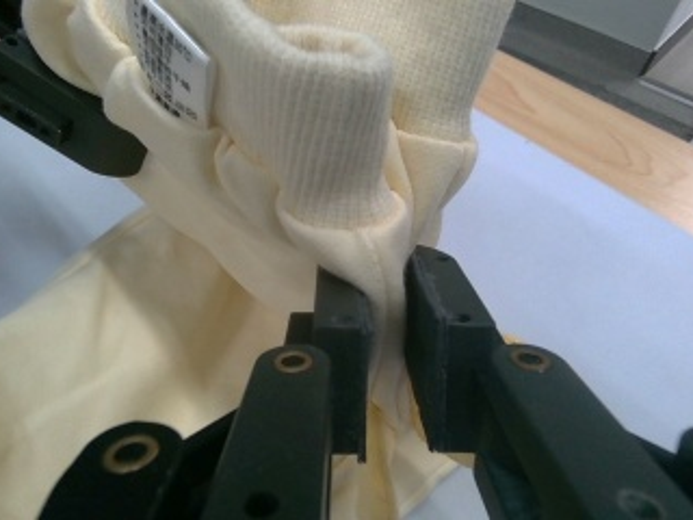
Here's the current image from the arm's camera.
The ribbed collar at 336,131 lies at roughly 80 mm from the camera.
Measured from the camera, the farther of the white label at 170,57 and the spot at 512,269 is the spot at 512,269.
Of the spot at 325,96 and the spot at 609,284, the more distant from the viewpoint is the spot at 609,284.
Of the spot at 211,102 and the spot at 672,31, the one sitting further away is the spot at 672,31.
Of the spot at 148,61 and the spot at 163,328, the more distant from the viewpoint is the spot at 163,328.
